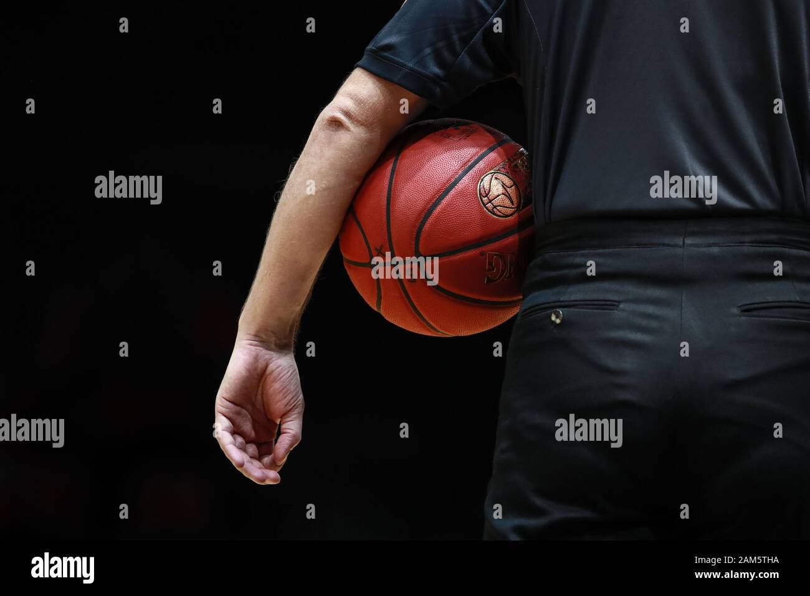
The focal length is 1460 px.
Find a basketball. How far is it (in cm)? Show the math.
Position in the image: (442, 229)
Endpoints: (418, 332), (468, 121)
Apparent span = √((468 - 418)² + (332 - 121)²) = 217 px
Real span ≈ 24.2 cm
Depth = focal length · real span / apparent span = 1460 · 24.2 / 217 = 162.8 cm
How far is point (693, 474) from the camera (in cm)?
135.2
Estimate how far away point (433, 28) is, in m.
1.535
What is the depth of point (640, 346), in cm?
136.1
